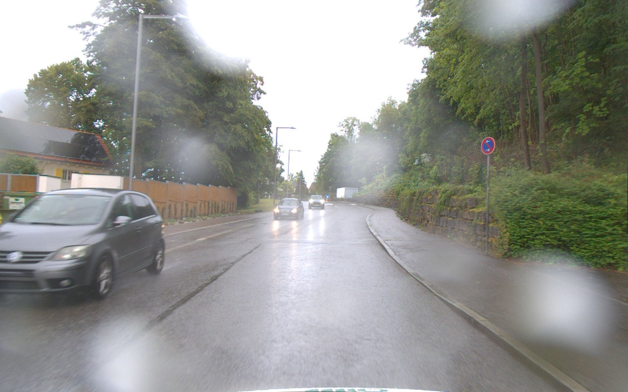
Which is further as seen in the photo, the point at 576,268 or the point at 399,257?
the point at 399,257

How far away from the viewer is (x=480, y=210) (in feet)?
51.1

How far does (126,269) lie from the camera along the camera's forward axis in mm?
8368

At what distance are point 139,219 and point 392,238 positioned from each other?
11.0 metres

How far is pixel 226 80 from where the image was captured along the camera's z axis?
125ft

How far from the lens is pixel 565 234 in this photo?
11619mm

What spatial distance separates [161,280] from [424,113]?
45.3 meters

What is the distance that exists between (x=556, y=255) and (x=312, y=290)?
6244 millimetres

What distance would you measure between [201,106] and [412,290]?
3204 cm

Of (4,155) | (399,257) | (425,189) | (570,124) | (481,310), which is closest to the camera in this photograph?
(481,310)

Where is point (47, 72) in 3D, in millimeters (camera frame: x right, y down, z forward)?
(-27559, -11717, 53620)

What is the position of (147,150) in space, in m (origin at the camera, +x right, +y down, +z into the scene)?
(-12.69, -3.00, 39.05)

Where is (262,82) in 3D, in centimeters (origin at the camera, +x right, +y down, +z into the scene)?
(-629, -1159, 5829)

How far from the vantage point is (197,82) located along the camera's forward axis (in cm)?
3691

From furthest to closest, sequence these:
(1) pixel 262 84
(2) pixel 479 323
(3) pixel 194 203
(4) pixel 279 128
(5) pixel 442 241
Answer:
(1) pixel 262 84 → (4) pixel 279 128 → (3) pixel 194 203 → (5) pixel 442 241 → (2) pixel 479 323

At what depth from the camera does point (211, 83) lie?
38281 millimetres

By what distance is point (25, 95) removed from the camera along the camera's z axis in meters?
56.3

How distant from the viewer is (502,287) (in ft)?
28.5

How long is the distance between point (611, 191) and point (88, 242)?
33.2 ft

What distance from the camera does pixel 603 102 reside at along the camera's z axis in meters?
18.0

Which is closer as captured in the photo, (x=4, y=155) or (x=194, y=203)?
(x=194, y=203)

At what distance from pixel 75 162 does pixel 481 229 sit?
32909 millimetres

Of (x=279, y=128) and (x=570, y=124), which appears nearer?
(x=570, y=124)
